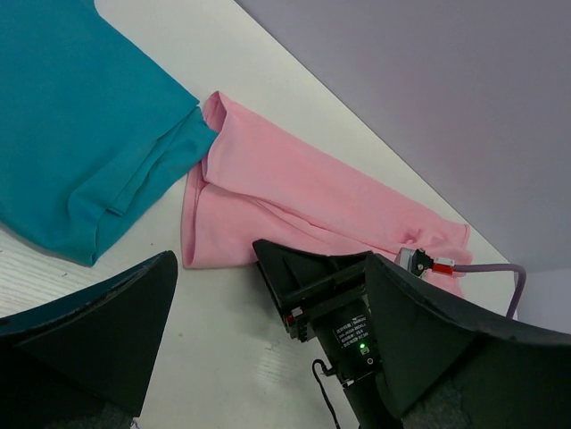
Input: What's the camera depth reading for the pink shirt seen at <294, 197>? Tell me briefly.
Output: Roughly 0.461 metres.
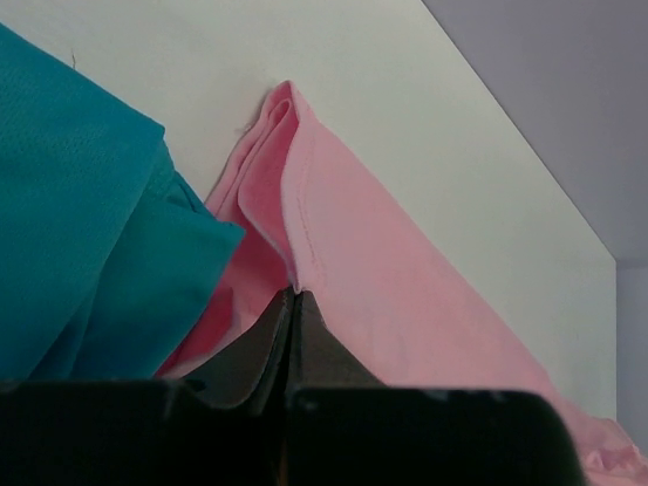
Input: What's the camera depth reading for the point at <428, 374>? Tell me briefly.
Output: Roughly 0.308 metres.
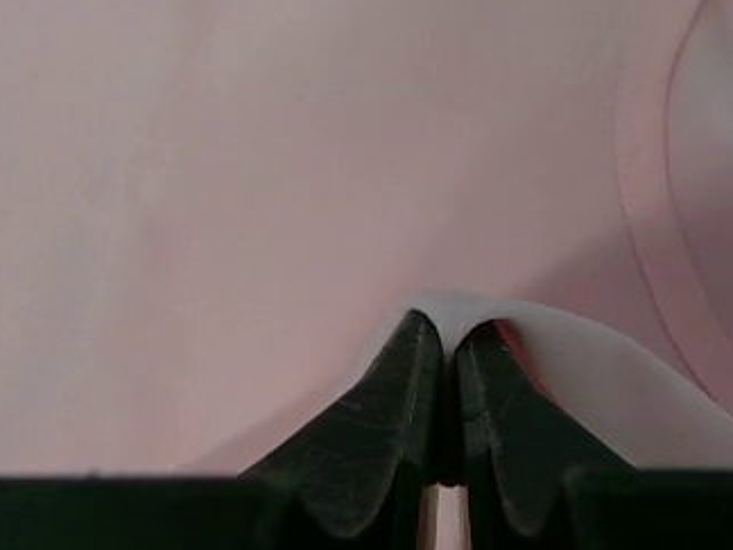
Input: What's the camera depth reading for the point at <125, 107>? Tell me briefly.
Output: Roughly 0.287 metres.
